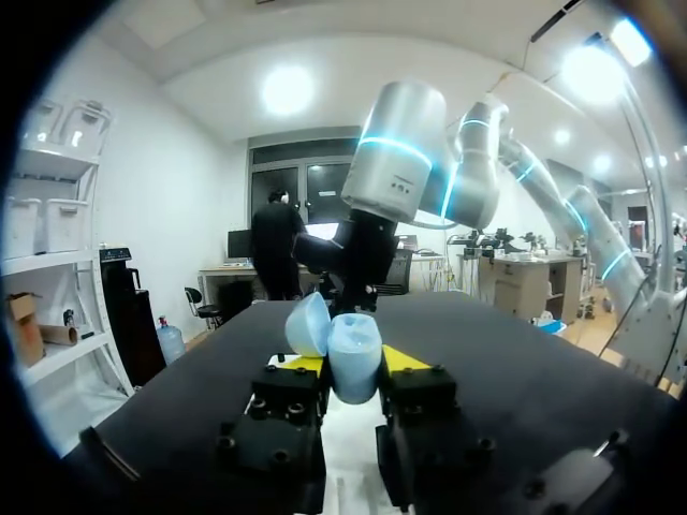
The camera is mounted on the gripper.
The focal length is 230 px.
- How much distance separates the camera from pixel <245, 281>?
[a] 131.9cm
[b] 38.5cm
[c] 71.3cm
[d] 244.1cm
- d
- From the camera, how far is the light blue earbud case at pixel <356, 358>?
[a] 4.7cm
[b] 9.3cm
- b
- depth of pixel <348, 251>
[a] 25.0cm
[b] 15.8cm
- a
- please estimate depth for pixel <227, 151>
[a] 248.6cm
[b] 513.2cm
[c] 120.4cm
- a
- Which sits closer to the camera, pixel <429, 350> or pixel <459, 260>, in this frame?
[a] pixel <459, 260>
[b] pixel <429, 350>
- b
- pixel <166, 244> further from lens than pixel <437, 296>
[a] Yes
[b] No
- a
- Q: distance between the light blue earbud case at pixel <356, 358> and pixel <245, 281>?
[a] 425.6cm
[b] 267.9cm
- b
